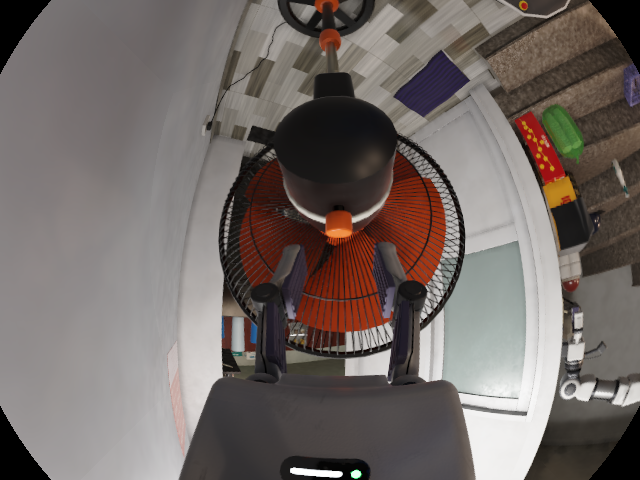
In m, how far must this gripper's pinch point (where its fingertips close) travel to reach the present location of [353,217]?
0.078

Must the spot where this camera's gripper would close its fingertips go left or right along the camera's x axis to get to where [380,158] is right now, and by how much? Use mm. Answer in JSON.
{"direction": "right", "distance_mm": 32}

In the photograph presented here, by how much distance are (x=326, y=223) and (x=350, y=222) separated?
1.9cm

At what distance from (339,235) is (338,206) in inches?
0.94

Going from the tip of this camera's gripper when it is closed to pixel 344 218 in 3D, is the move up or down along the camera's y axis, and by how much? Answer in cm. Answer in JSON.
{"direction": "up", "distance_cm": 3.6}

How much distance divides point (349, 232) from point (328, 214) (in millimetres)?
22

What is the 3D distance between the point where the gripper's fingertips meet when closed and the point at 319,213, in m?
0.079

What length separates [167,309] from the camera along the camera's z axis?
0.762 metres

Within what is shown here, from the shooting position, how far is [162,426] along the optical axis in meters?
0.397

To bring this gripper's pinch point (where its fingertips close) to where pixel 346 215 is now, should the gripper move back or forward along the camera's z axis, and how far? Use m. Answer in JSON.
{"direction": "forward", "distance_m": 0.035}

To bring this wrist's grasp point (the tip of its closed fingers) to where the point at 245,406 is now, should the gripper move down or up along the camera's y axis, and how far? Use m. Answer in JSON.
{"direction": "down", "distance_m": 0.023}

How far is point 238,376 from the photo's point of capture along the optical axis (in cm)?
282.7

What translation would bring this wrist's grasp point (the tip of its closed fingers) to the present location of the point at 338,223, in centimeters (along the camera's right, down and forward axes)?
(0.2, -3.2, 3.2)

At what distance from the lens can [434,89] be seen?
98.5cm

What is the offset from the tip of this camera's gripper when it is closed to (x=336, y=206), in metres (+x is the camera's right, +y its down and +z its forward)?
(0.001, -0.047, 0.043)

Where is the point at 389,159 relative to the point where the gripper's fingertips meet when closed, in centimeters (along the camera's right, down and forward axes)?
(4.0, -8.0, 1.6)

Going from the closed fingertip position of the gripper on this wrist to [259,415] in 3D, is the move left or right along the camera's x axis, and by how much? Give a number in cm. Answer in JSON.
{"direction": "left", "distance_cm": 2.7}

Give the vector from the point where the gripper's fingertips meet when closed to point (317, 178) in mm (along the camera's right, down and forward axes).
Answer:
(-14, -63, 16)

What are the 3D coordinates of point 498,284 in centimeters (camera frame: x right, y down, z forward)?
(87.8, 21.9, 80.0)

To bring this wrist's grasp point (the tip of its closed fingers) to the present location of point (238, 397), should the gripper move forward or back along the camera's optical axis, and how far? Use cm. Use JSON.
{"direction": "back", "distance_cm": 9.1}
